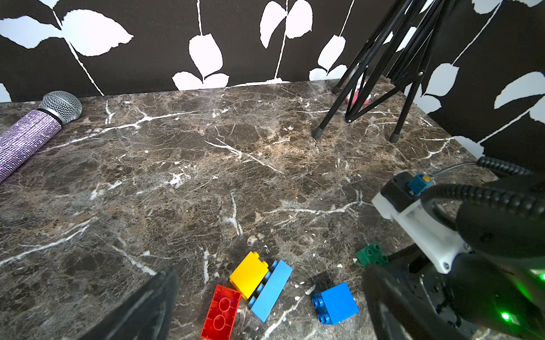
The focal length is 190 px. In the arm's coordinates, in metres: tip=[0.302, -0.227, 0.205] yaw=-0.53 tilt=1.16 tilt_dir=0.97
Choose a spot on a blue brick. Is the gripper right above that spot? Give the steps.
Blue brick: at (333, 302)
Where the gripper would land: (243, 308)
Error right in the picture ≈ 0.106 m
Error up in the picture ≈ 0.004 m
Picture right, in the arm's axes = (cos(yaw), sin(yaw)) = (cos(-0.53), sin(-0.53)) = (0.863, -0.506)
Picture up, in the arm's axes = (-sin(yaw), cos(yaw)) = (0.506, 0.863)
Move = error right × picture right + error up × picture up = 0.106 × (0.863, -0.506) + 0.004 × (0.506, 0.863) = (0.094, -0.050) m
New position = tip + move = (0.302, -0.227) + (0.094, -0.050) = (0.396, -0.277) m
Length of the move = √(0.094² + (-0.050)²) = 0.106 m
Lined up (within 0.02 m)? 0.106 ≥ 0.02, so no
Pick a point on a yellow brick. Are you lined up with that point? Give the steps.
Yellow brick: at (250, 272)
Where the gripper would land: (243, 308)
Error right in the picture ≈ 0.004 m
Error up in the picture ≈ 0.033 m
Picture right, in the arm's axes = (cos(yaw), sin(yaw)) = (cos(-0.53), sin(-0.53)) = (0.863, -0.506)
Picture up, in the arm's axes = (-sin(yaw), cos(yaw)) = (0.506, 0.863)
Move = error right × picture right + error up × picture up = 0.004 × (0.863, -0.506) + 0.033 × (0.506, 0.863) = (0.020, 0.026) m
New position = tip + move = (0.302, -0.227) + (0.020, 0.026) = (0.322, -0.201) m
Length of the move = √(0.020² + 0.026²) = 0.033 m
Lined up (within 0.02 m)? 0.033 ≥ 0.02, so no
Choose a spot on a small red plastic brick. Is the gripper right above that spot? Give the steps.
Small red plastic brick: at (226, 300)
Where the gripper would land: (243, 308)
Error right in the picture ≈ -0.023 m
Error up in the picture ≈ 0.006 m
Picture right, in the arm's axes = (cos(yaw), sin(yaw)) = (cos(-0.53), sin(-0.53)) = (0.863, -0.506)
Picture up, in the arm's axes = (-sin(yaw), cos(yaw)) = (0.506, 0.863)
Move = error right × picture right + error up × picture up = -0.023 × (0.863, -0.506) + 0.006 × (0.506, 0.863) = (-0.017, 0.017) m
New position = tip + move = (0.302, -0.227) + (-0.017, 0.017) = (0.285, -0.210) m
Length of the move = √((-0.017)² + 0.017²) = 0.024 m
Lined up (within 0.02 m)? 0.024 ≥ 0.02, so no
